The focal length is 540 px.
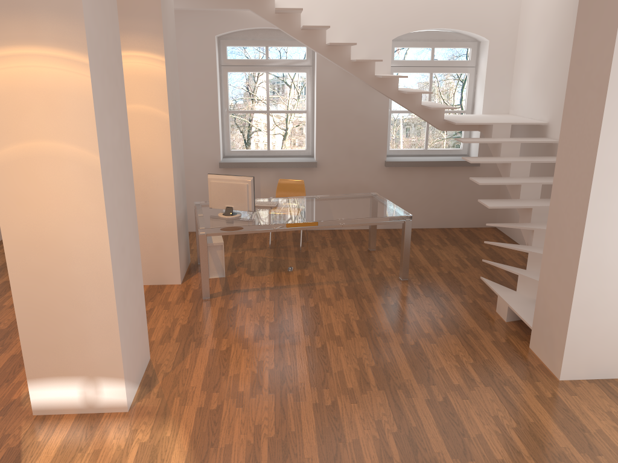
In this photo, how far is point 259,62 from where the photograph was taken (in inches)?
287

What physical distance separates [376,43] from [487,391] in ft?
15.7

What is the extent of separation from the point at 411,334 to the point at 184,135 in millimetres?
4202

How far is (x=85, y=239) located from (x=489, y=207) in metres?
3.78

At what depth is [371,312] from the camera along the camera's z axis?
514 centimetres

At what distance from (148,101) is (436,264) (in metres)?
3.70

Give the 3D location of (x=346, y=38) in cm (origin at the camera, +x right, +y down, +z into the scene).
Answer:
(48, -251, 696)

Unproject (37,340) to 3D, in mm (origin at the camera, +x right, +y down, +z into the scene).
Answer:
(-1755, 703, 3455)

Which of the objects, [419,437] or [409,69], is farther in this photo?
[409,69]

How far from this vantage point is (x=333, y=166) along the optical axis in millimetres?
7454

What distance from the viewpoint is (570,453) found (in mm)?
3284

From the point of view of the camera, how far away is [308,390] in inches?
154

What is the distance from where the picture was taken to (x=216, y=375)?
13.4 ft

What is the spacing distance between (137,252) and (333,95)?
4.09 meters

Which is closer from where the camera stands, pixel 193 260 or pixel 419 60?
pixel 193 260

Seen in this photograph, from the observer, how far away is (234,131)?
929cm

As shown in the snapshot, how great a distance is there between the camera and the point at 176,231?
560cm

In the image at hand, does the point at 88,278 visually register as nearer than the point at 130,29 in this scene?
Yes

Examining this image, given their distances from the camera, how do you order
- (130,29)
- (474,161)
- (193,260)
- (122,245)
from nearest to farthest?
(122,245), (130,29), (474,161), (193,260)

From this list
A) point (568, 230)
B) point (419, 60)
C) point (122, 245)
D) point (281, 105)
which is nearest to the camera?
point (122, 245)

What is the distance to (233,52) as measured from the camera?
350 inches

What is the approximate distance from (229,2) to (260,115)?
3167mm

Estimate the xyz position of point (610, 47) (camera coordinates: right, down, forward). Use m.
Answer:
(1.90, -1.16, 3.38)
